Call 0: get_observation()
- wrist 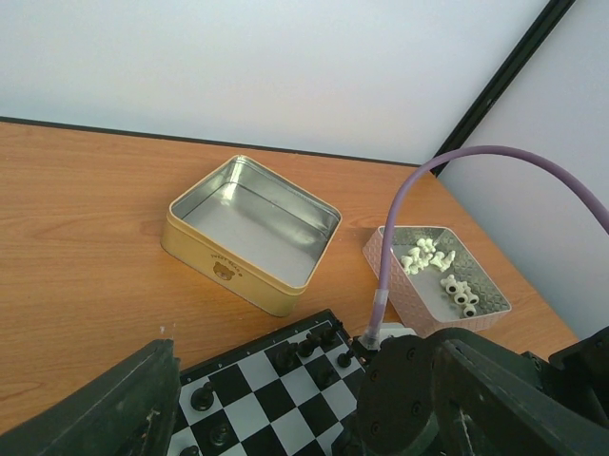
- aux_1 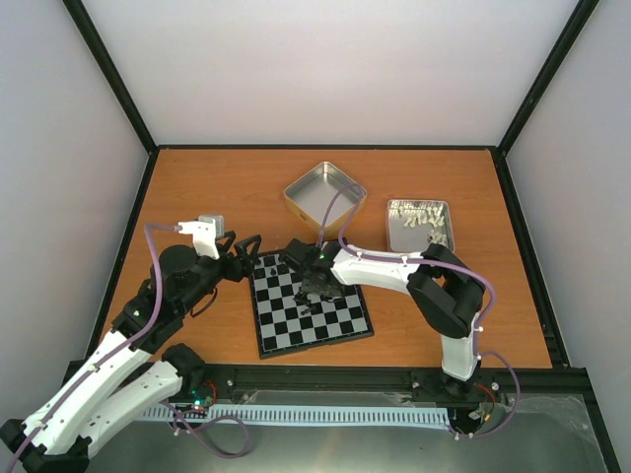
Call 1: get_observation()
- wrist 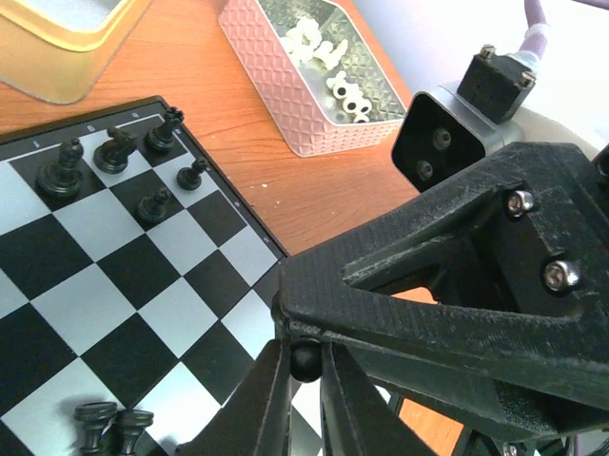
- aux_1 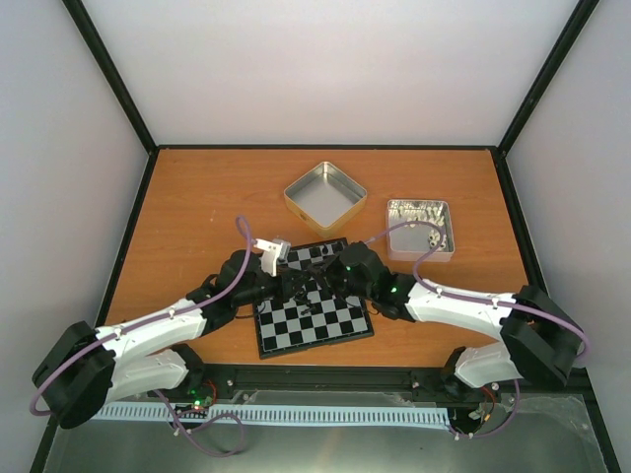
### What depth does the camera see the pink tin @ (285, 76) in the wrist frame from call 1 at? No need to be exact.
13 in

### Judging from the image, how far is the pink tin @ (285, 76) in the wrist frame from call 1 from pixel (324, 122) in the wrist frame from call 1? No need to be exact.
2 in

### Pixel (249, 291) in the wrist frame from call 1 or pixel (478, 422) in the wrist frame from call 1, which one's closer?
pixel (478, 422) in the wrist frame from call 1

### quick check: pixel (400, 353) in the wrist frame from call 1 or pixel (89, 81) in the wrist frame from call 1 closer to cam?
pixel (400, 353) in the wrist frame from call 1

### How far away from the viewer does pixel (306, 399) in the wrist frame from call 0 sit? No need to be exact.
14 in

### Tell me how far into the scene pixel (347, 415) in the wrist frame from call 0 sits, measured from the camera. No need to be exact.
14 in

